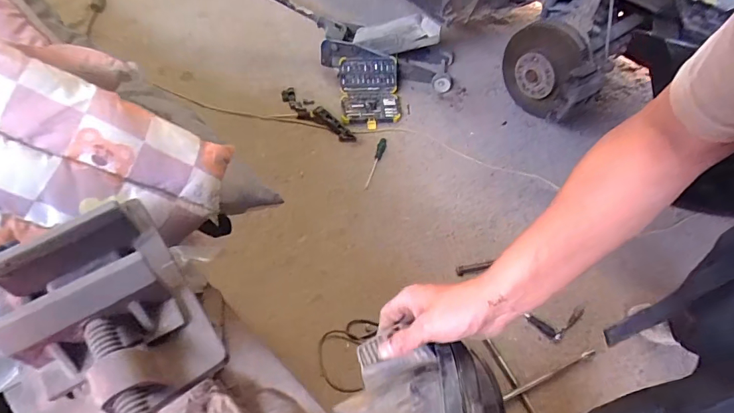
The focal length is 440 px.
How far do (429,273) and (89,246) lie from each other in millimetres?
1086

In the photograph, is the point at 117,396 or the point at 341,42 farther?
the point at 341,42

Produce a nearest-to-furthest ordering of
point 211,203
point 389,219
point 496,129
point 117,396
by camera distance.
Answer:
1. point 117,396
2. point 211,203
3. point 389,219
4. point 496,129

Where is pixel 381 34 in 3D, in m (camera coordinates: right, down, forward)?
(0.063, -0.727, 1.851)

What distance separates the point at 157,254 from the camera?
53.9 centimetres

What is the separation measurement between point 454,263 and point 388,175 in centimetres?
43.0

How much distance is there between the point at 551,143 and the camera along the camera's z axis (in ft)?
5.958

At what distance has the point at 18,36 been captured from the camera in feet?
2.762

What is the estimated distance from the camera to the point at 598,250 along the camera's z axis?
407 mm

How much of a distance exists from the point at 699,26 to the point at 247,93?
1.592 m

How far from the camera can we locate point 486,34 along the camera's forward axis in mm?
2158

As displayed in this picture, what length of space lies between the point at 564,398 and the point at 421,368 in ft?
3.265

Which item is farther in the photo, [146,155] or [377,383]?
[146,155]

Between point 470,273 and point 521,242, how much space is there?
1.020 meters

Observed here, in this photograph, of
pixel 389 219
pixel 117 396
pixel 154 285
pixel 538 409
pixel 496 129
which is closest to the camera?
pixel 117 396

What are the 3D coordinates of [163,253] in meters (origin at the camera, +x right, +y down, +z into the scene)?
(-0.252, 0.058, 0.543)

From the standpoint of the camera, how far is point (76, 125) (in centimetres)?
58.5

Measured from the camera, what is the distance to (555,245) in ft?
1.313

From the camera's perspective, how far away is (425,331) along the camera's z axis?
407 millimetres

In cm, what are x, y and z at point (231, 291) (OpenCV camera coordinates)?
(-40.9, 25.8, 132.7)

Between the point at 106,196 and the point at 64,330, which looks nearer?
the point at 64,330

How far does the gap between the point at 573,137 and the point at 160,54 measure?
1.865 metres

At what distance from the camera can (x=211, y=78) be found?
78.97 inches
